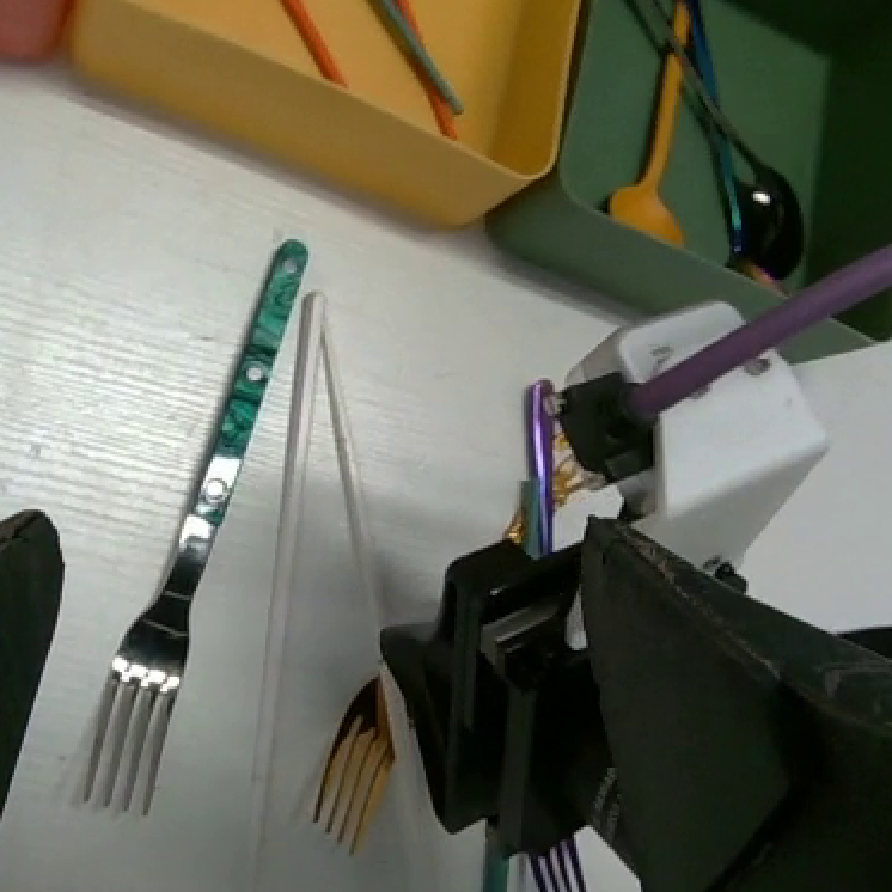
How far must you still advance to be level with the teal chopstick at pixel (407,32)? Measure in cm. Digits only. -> 30.5
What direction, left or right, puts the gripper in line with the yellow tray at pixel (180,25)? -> left
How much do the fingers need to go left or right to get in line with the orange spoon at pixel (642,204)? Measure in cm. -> 13.8 to the right
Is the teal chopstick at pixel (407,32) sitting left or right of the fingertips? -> right
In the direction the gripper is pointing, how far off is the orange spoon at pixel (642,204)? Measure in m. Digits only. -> 0.273
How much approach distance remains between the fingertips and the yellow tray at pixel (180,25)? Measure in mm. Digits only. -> 216
